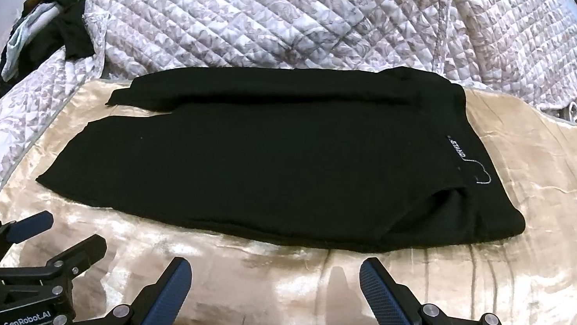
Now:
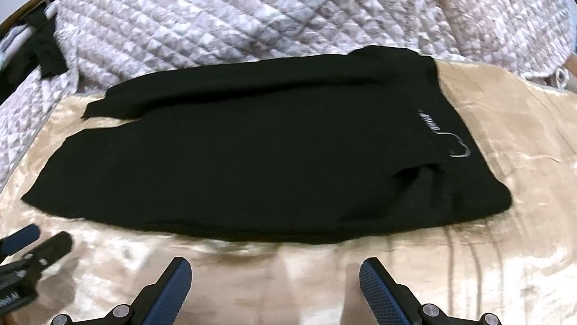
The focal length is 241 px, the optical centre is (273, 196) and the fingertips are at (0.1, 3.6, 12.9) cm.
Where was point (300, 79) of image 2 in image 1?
[333, 92]
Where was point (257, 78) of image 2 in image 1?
[290, 85]
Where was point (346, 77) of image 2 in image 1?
[378, 95]
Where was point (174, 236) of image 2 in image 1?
[222, 235]
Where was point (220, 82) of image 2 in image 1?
[253, 85]
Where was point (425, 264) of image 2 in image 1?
[453, 276]
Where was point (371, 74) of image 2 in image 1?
[402, 96]
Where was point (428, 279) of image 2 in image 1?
[455, 288]
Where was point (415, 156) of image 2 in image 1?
[444, 179]
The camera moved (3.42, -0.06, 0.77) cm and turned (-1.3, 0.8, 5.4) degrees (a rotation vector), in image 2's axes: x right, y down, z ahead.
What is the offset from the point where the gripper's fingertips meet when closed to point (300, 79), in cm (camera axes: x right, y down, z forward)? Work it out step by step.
Match in image 1: (333, 92)
Lens distortion: too large to triangulate
Depth ≈ 25.8 cm
Right of the camera ≈ 3.1 cm
Down from the camera ≈ -13.7 cm
From the fingertips = (right, down, depth) - fingertips = (3.1, -13.7, 25.8) - (0.1, 3.6, 12.9) = (3.0, -17.3, 12.9) cm
Between the fingers? no
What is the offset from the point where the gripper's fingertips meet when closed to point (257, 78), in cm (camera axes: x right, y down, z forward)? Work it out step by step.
Match in image 1: (290, 85)
Lens distortion: too large to triangulate
Depth ≈ 27.8 cm
Right of the camera ≈ -2.1 cm
Down from the camera ≈ -15.0 cm
From the fingertips = (right, down, depth) - fingertips = (-2.1, -15.0, 27.8) - (0.1, 3.6, 12.9) = (-2.2, -18.6, 14.9) cm
Between the fingers? no
